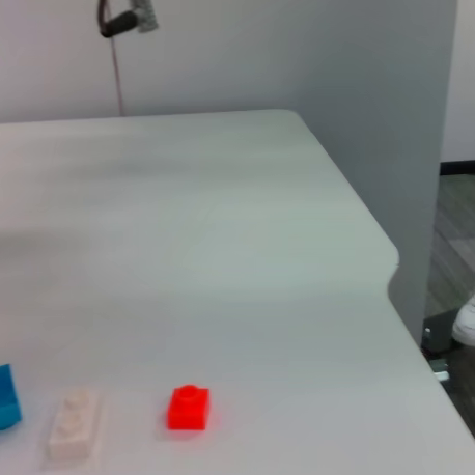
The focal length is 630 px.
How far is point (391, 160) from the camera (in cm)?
81.1
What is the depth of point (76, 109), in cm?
73.0
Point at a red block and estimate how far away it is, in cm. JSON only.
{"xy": [190, 403], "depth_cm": 26.6}
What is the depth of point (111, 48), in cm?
71.0
